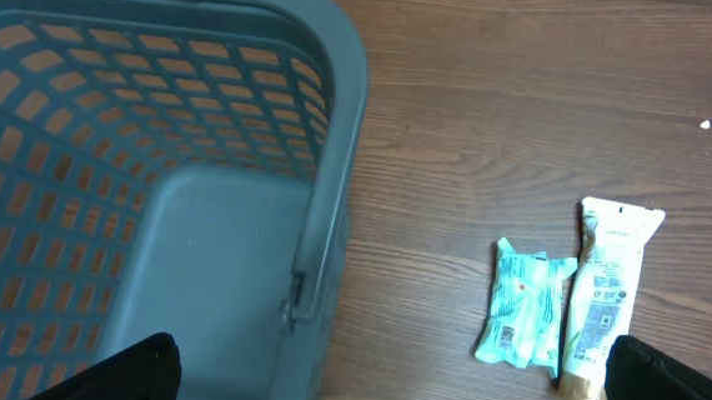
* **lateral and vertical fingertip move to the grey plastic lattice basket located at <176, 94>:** Left by 16.6 centimeters; up by 1.7 centimeters
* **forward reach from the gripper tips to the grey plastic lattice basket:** 25.5 centimeters
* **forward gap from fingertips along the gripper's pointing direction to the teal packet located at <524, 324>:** 24.1 centimeters
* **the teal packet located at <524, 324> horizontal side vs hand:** Right
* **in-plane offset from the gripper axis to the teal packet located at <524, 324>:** Right by 13.5 centimeters; down by 20.2 centimeters
